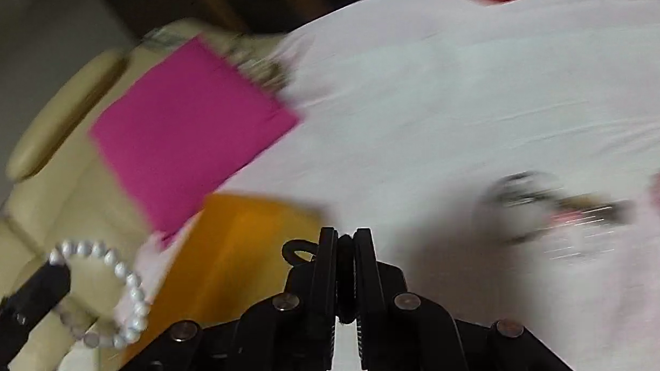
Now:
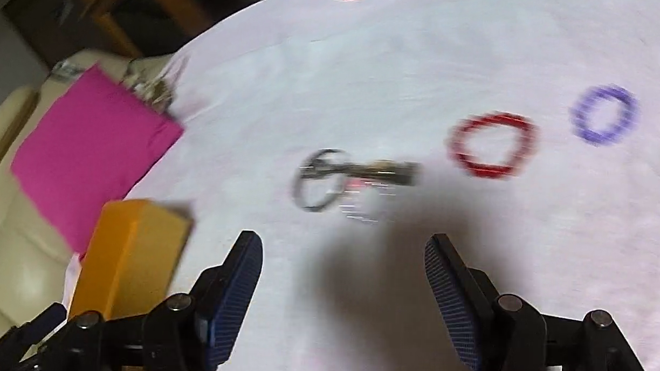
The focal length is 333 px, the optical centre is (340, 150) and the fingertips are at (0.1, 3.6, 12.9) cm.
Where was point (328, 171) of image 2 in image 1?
[533, 197]
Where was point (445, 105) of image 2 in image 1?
[644, 142]
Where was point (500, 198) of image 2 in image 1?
out of view
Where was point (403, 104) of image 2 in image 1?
[599, 133]
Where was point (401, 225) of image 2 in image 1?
[630, 266]
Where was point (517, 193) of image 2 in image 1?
out of view
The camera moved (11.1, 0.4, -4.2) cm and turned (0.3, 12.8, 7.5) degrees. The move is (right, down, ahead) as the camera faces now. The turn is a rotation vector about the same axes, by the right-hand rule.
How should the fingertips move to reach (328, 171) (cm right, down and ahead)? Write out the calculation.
Match in image 1: (533, 197)
Lens distortion: too large to triangulate
Estimated depth ≈ 31.4 cm
Right of the camera = (x − centre x) × depth ÷ focal length = (328 − 340) × 31.4 ÷ 333 = -1.1 cm
Down from the camera = (y − centre y) × depth ÷ focal length = (171 − 150) × 31.4 ÷ 333 = 2.0 cm
From the fingertips = (right, down, depth) − fingertips = (-1.1, 2.0, 31.4) − (0.1, 3.6, 12.9) = (-1.2, -1.6, 18.5) cm
Between the fingers? no
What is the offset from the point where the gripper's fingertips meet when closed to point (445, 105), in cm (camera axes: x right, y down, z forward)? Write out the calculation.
Match in image 1: (644, 142)
Lens distortion: too large to triangulate
Estimated depth ≈ 28.7 cm
Right of the camera ≈ 9.4 cm
Down from the camera ≈ -4.0 cm
From the fingertips = (right, down, depth) − fingertips = (9.4, -4.0, 28.7) − (0.1, 3.6, 12.9) = (9.3, -7.6, 15.8) cm
Between the fingers? no
